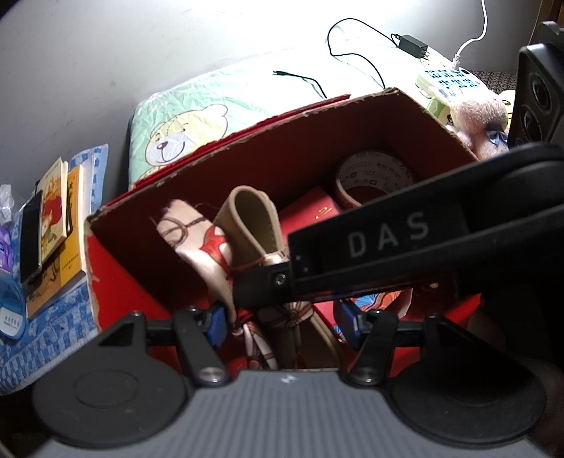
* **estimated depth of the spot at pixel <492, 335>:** 6.8 cm
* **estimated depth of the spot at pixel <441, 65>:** 45.9 cm
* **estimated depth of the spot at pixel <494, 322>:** 6.9 cm
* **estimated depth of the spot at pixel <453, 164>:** 18.3 cm
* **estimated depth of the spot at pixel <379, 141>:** 25.4 cm
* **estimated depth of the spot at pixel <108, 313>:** 13.2 cm
